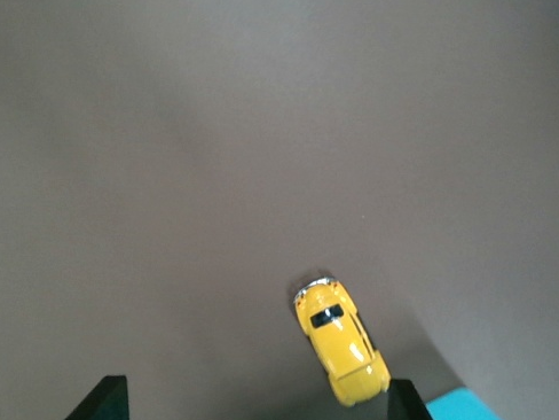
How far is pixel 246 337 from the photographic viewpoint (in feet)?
1.207

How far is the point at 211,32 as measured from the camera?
1.139ft

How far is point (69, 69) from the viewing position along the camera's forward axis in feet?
1.151

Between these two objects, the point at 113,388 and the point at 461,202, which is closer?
the point at 113,388

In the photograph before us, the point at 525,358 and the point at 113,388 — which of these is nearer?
the point at 113,388

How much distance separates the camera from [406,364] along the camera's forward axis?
36.8 cm

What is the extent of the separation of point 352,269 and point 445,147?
0.402 feet

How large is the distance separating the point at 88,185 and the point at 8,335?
0.145 metres

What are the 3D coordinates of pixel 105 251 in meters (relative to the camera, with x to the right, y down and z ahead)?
(-0.141, 0.034, 0.362)

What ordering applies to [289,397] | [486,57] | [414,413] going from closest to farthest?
[414,413] → [486,57] → [289,397]

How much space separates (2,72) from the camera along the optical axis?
0.352 meters

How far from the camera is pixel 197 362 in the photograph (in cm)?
37.0

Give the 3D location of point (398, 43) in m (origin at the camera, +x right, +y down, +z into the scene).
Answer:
(0.092, -0.129, 0.346)

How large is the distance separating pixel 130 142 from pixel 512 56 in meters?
0.309

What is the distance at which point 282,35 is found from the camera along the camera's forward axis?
0.347 meters

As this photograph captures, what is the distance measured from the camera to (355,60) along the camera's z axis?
0.347 metres

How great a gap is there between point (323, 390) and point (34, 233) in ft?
0.892

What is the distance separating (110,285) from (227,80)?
190 millimetres

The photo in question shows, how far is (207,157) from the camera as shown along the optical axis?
355 mm

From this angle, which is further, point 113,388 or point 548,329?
point 548,329

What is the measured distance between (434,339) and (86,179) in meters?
0.314

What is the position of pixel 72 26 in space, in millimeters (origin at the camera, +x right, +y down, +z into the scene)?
(-159, -140, 348)

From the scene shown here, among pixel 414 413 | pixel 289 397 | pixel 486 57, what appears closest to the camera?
pixel 414 413
